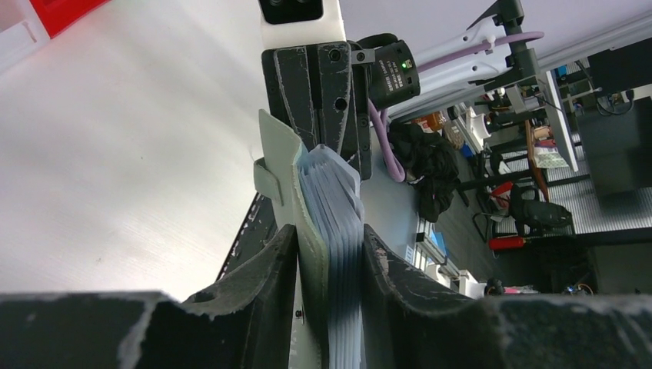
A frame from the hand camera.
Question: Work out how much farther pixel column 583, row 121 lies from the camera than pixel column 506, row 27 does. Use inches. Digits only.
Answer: 147.7

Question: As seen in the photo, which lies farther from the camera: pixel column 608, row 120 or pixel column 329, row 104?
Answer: pixel column 608, row 120

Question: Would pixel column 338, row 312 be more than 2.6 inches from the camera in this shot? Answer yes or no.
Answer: yes

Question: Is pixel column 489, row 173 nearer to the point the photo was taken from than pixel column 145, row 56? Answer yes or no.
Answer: no

